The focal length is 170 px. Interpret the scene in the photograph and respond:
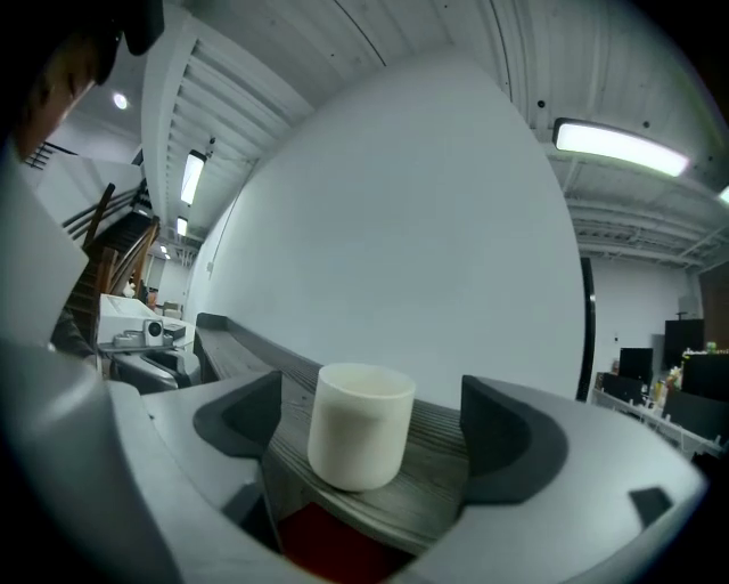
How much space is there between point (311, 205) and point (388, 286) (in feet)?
1.184

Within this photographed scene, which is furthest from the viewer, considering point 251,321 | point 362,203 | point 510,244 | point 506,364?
point 251,321

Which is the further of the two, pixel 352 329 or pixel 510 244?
pixel 352 329

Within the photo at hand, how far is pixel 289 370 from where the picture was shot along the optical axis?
328mm

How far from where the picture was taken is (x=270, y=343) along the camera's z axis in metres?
0.393

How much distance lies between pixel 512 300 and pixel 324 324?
30.6 cm

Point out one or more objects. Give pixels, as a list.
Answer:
- cup [359, 427]

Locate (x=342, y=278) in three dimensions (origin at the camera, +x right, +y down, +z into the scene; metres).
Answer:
(-0.049, -0.026, 0.325)

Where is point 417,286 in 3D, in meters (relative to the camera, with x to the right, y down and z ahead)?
(0.072, -0.008, 0.244)

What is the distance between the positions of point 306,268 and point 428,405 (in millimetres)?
362

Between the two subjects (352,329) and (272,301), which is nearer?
(352,329)

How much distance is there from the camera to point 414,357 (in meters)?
0.225

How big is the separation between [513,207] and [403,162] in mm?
236

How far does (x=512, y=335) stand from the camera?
0.545 ft

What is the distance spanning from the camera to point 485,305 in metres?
0.191

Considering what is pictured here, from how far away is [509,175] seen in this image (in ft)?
0.635

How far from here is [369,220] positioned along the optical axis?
321 millimetres

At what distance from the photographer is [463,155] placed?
241mm
